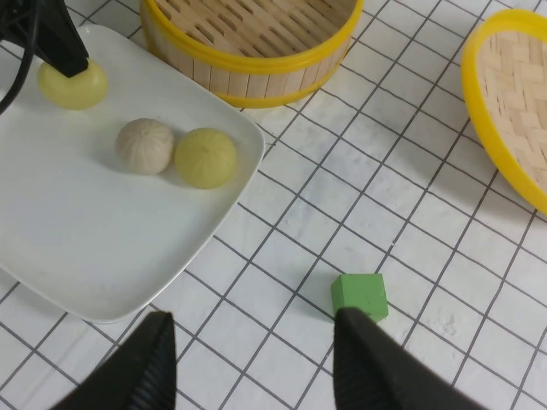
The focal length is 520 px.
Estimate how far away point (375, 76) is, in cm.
54.9
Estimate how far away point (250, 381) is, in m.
0.409
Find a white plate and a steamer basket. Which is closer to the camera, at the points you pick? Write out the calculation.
White plate: at (93, 229), depth ≈ 45.0 cm
Steamer basket: at (260, 49), depth ≈ 51.8 cm
Compare the depths: 45.0 < 51.8
Answer: white plate
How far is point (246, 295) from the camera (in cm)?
43.9
